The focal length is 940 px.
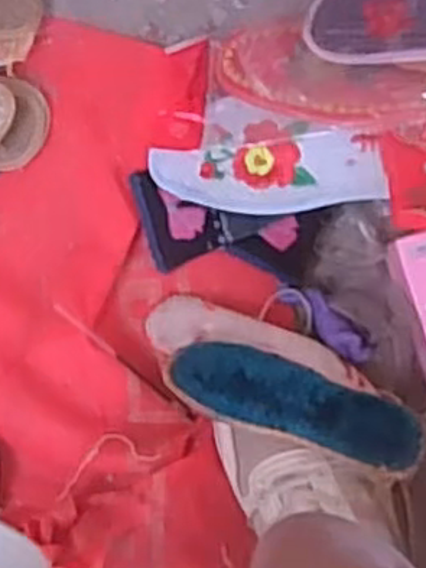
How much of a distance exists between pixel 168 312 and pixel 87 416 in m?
0.097

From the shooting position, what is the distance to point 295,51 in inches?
26.03

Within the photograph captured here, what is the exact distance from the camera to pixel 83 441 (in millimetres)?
673

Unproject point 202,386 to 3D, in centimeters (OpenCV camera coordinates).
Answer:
(-0.7, 6.6, 60.8)

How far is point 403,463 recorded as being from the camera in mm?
603

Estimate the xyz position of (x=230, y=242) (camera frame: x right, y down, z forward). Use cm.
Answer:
(1.1, -3.0, 67.1)

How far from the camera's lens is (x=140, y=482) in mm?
668

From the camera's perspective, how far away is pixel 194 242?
0.672 metres

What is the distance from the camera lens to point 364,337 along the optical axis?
2.148 feet

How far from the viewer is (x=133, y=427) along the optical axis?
0.666m

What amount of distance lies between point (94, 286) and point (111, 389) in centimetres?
7.5

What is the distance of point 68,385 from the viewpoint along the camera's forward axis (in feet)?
2.195

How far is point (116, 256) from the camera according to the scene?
0.680 m

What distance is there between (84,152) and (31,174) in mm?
42

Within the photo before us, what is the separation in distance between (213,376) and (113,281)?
0.382ft

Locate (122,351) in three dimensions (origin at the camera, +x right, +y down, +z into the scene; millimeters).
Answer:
(-66, 49, 671)

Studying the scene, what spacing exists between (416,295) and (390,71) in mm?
146

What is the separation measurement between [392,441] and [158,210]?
0.224m

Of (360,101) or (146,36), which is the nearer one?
(360,101)
